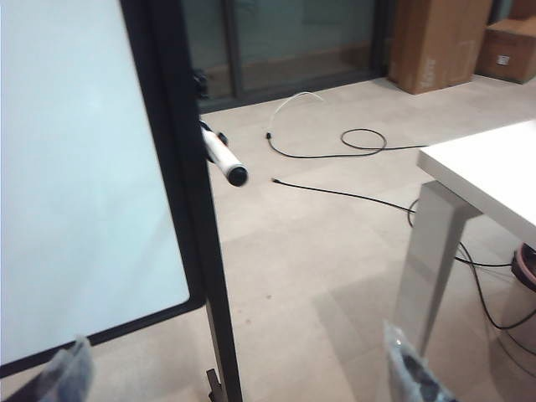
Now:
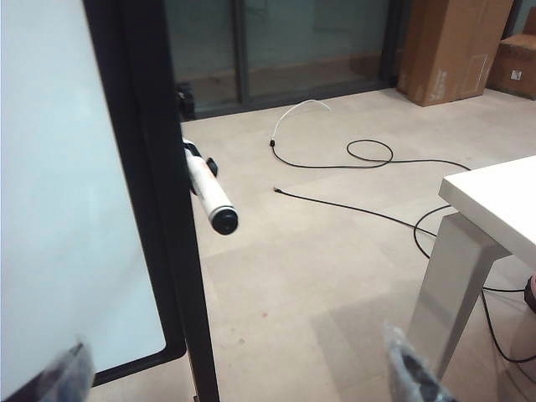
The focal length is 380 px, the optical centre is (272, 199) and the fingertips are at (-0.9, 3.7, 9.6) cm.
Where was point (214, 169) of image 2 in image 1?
[225, 140]
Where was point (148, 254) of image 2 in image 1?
[174, 213]
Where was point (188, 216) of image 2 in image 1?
[205, 179]
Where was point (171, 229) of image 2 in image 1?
[192, 190]
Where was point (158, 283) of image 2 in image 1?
[183, 240]
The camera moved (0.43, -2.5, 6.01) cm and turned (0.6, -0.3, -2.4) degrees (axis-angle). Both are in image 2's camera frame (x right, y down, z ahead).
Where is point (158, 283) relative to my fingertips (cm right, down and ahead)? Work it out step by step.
Match in image 1: (183, 240)
Lens distortion: small
Corrected for the turn = (183, 240) rotated by (-0.6, 0.3, 2.4) degrees = (183, 240)
Parallax in y = 240 - 283 = -43 px
Pixels from centre = 240 - 199 = 41 px
Depth = (focal length * move down - pixels from centre * move ahead) / parallax = (380 * (-2.5) - 41 * 6.01) / (-43) = (-950 - 246.41) / (-43) = -1196.41 / (-43) = 27.8 cm
Right of the camera = (x - centre x) * depth / focal length = (158 - 272) * 27.8 / 380 = -8.3 cm
Down from the camera = (y - centre y) * depth / focal length = (283 - 199) * 27.8 / 380 = 6.1 cm
From the fingertips = (right, down, depth) - fingertips = (-8.3, 6.1, 27.8) - (-0.9, 3.7, 9.6) = (-7.4, 2.4, 18.2) cm
If I closed now, would that point be between the fingertips? no
